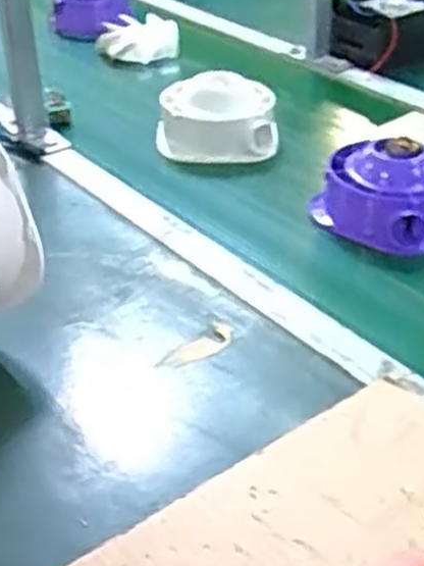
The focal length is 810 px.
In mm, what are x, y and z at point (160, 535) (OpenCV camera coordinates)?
(-30, 148, 465)

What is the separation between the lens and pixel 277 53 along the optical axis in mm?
1207

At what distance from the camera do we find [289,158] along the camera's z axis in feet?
3.09

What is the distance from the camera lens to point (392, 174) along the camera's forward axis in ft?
2.56

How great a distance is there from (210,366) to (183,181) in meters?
0.38

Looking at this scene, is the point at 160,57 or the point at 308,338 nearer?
the point at 308,338

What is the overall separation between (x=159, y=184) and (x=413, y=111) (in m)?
0.37

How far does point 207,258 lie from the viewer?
29.17 inches

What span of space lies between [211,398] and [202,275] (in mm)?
166

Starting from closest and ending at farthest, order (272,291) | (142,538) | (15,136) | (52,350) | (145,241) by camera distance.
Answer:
(142,538)
(52,350)
(272,291)
(145,241)
(15,136)

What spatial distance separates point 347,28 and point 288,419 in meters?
0.76

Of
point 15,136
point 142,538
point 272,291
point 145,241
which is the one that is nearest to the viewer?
point 142,538

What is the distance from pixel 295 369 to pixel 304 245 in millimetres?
242

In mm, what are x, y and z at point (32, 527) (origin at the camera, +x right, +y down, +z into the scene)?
(-108, 148, 479)

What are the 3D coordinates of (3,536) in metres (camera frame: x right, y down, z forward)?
(-0.124, 0.152, 0.474)

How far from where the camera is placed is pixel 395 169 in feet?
2.56

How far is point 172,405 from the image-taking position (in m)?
0.57

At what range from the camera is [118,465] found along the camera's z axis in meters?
0.53

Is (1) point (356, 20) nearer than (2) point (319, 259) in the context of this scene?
No

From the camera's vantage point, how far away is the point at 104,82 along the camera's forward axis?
3.963 ft

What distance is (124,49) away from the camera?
1217 mm

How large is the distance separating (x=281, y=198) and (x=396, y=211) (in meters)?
0.16

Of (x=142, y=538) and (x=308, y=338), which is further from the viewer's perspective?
(x=308, y=338)
